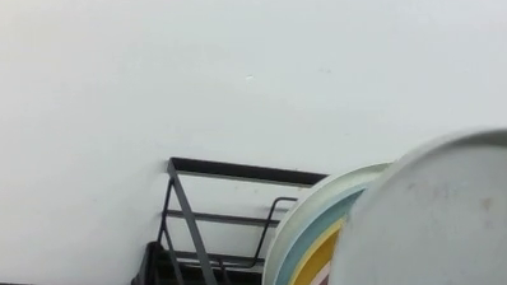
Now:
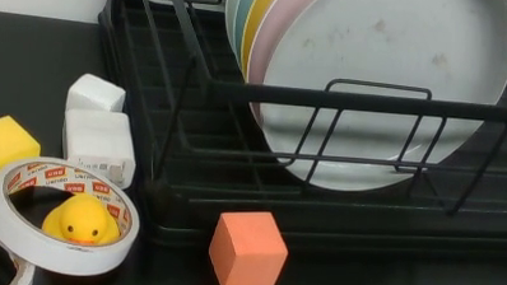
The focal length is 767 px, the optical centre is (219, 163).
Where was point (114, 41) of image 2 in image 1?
out of view
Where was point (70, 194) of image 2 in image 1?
out of view
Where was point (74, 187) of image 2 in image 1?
out of view
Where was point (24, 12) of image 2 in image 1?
[58, 282]
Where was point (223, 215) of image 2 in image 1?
out of view
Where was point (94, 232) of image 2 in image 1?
out of view
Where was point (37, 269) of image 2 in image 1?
out of view
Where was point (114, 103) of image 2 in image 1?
out of view
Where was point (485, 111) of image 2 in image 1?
out of view
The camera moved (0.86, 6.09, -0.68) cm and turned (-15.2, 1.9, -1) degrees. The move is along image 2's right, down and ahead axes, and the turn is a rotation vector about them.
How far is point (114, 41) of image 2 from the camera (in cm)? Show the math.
In image 1: out of view, so can't triangulate
Depth by eye ~ 69.7 cm
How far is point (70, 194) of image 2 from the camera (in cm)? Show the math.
In image 1: out of view, so can't triangulate
Depth by eye ~ 54.7 cm
